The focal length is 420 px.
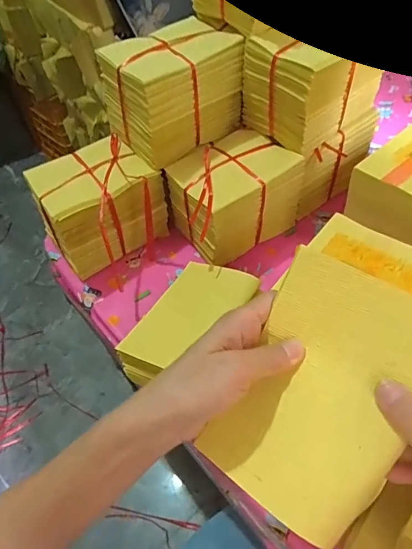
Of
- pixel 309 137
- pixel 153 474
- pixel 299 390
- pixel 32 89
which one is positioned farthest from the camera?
pixel 32 89

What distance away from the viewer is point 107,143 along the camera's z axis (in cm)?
60.3

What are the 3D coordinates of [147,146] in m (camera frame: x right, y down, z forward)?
(-0.079, -0.172, 0.562)

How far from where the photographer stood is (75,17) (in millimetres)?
1224

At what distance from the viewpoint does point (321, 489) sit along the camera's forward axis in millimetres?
252

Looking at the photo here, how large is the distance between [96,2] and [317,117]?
2.880 ft

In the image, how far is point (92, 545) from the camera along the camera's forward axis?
3.438ft

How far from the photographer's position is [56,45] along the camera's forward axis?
1411mm

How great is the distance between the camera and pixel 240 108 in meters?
0.610

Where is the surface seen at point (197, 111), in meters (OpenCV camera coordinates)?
(-0.011, -0.221, 0.564)

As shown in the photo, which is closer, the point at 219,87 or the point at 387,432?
the point at 387,432

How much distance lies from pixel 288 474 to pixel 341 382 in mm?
66

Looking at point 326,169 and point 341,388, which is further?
point 326,169

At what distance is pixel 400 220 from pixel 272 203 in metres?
0.169

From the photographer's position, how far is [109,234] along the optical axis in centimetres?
58.4

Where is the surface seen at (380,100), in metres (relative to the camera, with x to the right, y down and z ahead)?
(0.364, -0.363, 0.867)

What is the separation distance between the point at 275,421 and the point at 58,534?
0.165 meters

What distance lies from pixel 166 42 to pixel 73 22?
900 mm

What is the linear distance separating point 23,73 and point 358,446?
1726 mm

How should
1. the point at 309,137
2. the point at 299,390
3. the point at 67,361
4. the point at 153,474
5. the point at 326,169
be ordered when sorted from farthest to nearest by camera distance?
the point at 67,361 > the point at 153,474 > the point at 326,169 > the point at 309,137 > the point at 299,390

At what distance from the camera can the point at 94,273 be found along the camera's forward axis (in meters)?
0.626

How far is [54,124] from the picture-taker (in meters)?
1.694
